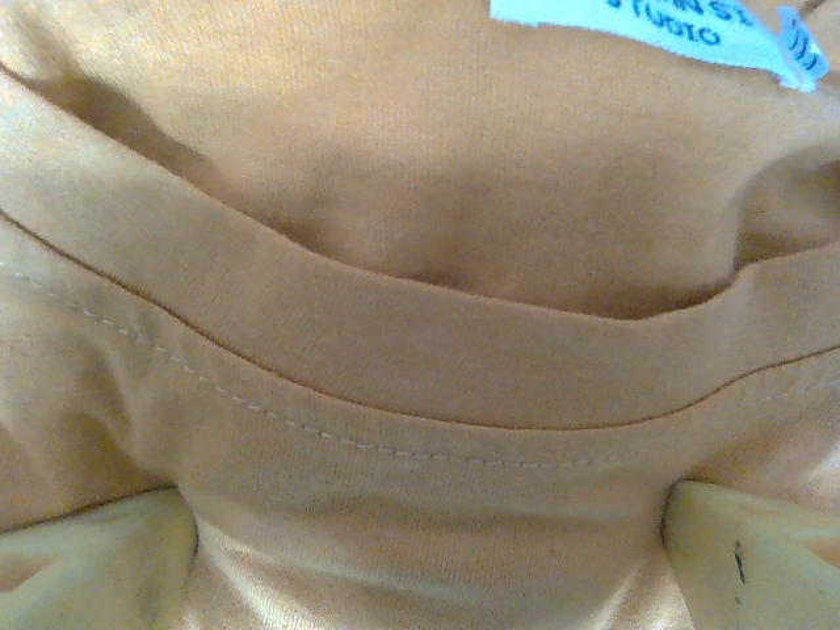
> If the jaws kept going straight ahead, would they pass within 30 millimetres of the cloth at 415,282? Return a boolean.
false
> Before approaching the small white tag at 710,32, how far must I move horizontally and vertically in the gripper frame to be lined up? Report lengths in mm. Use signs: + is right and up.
(43, 78)
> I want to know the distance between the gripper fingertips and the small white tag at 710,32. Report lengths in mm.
91
